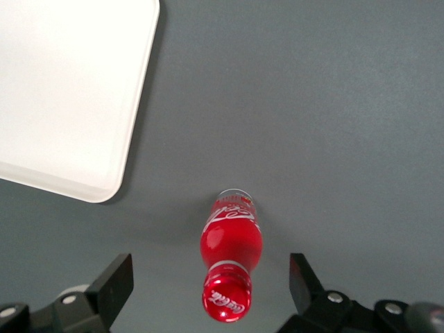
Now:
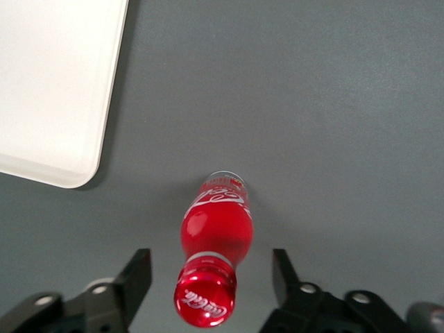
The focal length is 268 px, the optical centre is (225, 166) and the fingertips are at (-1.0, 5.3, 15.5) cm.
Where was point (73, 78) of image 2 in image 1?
[101, 105]
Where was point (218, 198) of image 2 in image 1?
[232, 214]
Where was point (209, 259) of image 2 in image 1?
[229, 266]
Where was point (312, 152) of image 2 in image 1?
[314, 172]
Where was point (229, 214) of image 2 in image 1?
[243, 228]
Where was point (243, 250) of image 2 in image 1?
[255, 260]
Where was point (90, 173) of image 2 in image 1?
[114, 189]
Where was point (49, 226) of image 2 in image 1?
[74, 236]
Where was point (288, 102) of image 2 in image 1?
[293, 127]
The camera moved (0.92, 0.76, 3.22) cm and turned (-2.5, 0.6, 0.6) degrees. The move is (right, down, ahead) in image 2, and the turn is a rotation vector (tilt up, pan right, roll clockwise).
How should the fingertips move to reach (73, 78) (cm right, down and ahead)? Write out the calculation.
Match in image 1: (101, 105)
Lens distortion: small, but the parallax is too slight for a reliable depth
Depth: about 27.9 cm
Right of the camera: about -16.0 cm
Down from the camera: about -9.3 cm
Offset = (right, down, depth) - fingertips = (-16.0, -9.3, 27.9) - (-1.0, 5.3, 15.5) = (-15.0, -14.6, 12.4) cm
Between the fingers? no
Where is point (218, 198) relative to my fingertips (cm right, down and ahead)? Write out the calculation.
Match in image 1: (232, 214)
Lens distortion: small
With the camera's turn undone = (232, 214) rotated by (2.5, -0.6, -0.6) degrees = (230, 202)
Shift in x = 230 - 218 = 12 px
Pixels from centre = 230 - 225 = 5 px
Depth = (focal length * move right - pixels from centre * move ahead) / shift = (268 * 0.92 - 5 * 3.22) / 12 = (246.56 - 16.1) / 12 = 230.46 / 12 = 19.2 cm
Right of the camera = (x - centre x) * depth / focal length = (218 - 225) * 19.2 / 268 = -0.5 cm
Down from the camera = (y - centre y) * depth / focal length = (198 - 166) * 19.2 / 268 = 2.3 cm
Offset = (right, down, depth) - fingertips = (-0.5, 2.3, 19.2) - (-1.0, 5.3, 15.5) = (0.5, -3.0, 3.7) cm
Between the fingers? no
